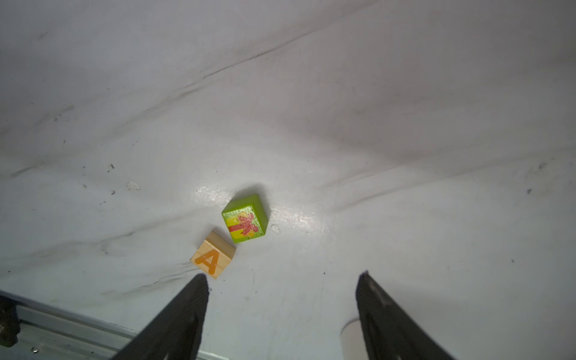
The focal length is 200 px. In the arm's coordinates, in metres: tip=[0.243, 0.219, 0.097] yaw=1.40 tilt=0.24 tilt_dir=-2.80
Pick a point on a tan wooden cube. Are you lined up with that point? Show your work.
Tan wooden cube: at (213, 259)
Where the gripper would land: (290, 205)
Gap right in the image ≈ -0.068 m
Gap up in the image ≈ -0.048 m
Image right, in the arm's axes = (cos(yaw), sin(yaw)) = (cos(1.40), sin(1.40)) = (0.170, 0.985)
Image up, in the arm's axes = (-sin(yaw), cos(yaw)) = (-0.985, 0.170)
Move = gap right × image right + gap up × image up = -0.068 × (0.170, 0.985) + (-0.048) × (-0.985, 0.170) = (0.036, -0.075) m
Goal = tip + move = (0.243, 0.219) + (0.036, -0.075) = (0.279, 0.144) m
Distance to move = √(0.036² + (-0.075)²) = 0.083 m
Lined up (within 0.02 m)? 0.083 ≥ 0.02, so no
